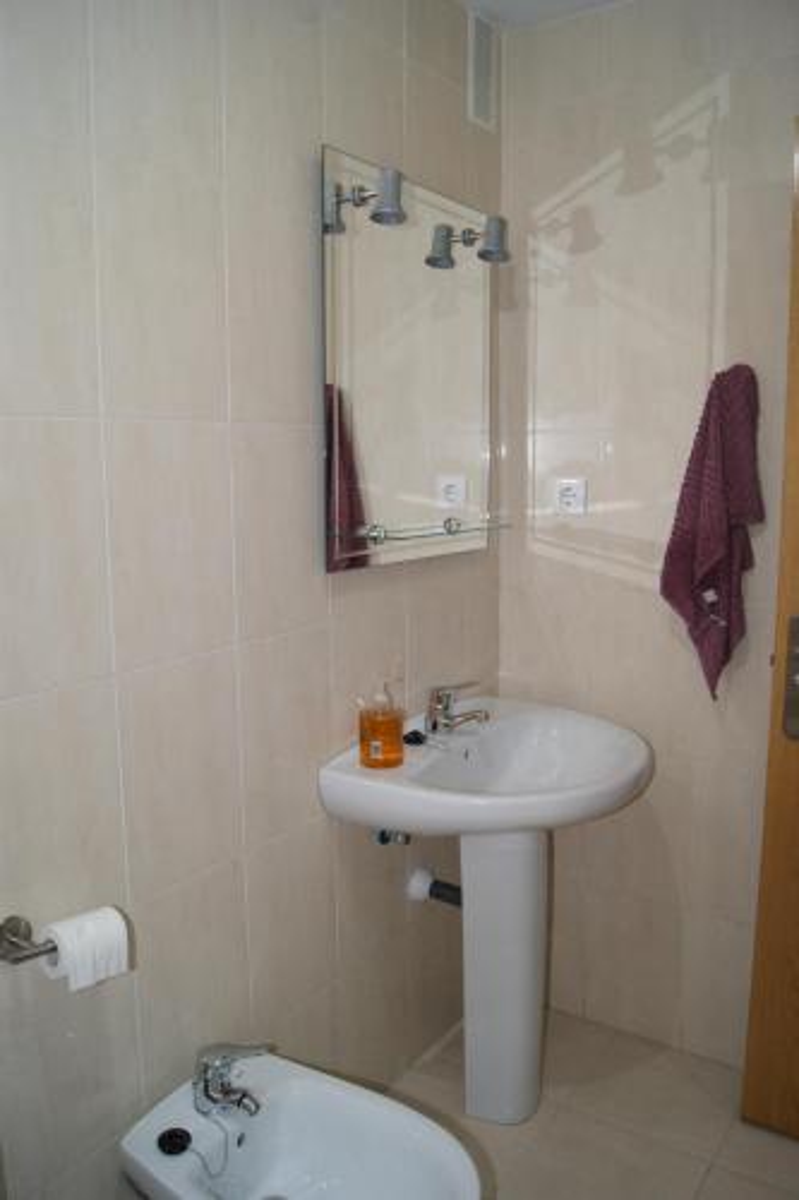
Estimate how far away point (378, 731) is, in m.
1.88
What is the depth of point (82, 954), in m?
1.28
